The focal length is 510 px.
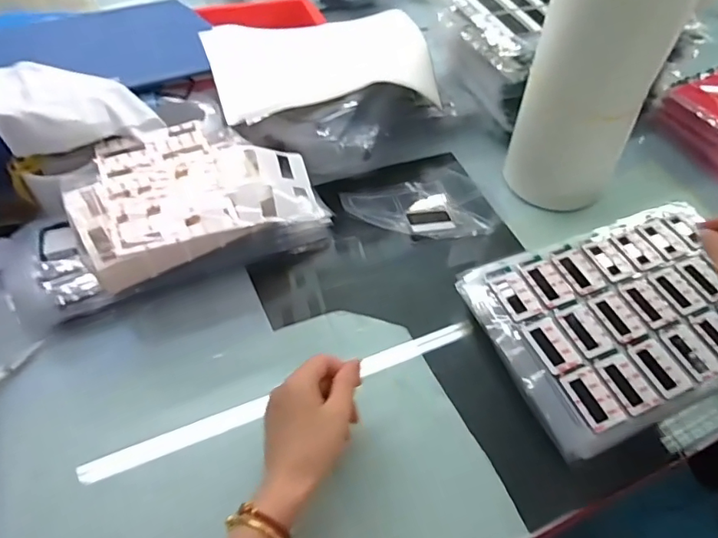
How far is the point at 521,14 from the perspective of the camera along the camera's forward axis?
64.0cm

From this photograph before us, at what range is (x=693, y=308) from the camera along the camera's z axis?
0.497 m

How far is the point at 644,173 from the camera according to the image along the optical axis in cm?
75.9

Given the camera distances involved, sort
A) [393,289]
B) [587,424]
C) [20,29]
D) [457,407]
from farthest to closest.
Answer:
[20,29] → [393,289] → [457,407] → [587,424]

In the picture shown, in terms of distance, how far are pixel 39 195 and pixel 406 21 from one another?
51.5 cm

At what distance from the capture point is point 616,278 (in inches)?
20.32

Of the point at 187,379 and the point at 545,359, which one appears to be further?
the point at 187,379

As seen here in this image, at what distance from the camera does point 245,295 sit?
571 mm

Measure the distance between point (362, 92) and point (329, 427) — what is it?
38.8 cm

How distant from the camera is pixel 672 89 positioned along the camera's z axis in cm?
71.9

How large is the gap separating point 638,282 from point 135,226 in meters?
0.503

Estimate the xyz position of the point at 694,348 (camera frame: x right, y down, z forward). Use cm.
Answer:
(32.4, 7.7, 46.7)

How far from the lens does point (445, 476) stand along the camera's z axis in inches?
18.43

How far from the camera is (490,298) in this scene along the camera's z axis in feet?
1.659

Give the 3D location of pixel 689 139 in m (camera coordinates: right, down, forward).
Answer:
(0.482, -0.189, 0.701)

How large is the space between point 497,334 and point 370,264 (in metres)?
0.200

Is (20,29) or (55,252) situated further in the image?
(20,29)

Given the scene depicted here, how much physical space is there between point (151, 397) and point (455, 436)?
285 mm

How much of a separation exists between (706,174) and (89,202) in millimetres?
778

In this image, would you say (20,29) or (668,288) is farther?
(20,29)

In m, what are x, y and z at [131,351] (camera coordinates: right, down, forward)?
(-0.220, 0.080, 0.529)

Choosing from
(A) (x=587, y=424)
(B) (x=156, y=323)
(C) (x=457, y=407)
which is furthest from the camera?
(B) (x=156, y=323)

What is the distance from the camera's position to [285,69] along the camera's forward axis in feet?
2.158
